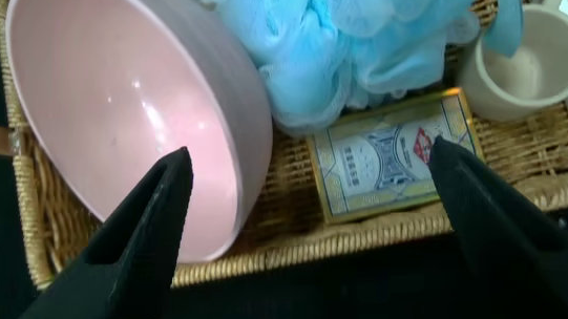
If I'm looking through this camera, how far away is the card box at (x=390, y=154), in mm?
200 millimetres

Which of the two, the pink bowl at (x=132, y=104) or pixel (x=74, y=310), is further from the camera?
The pink bowl at (x=132, y=104)

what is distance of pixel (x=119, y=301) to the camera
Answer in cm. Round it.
6 centimetres

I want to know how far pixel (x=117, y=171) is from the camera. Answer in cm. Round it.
20 centimetres

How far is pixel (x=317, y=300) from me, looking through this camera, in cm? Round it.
22 centimetres

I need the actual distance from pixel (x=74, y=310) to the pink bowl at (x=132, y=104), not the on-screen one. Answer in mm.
162 millimetres

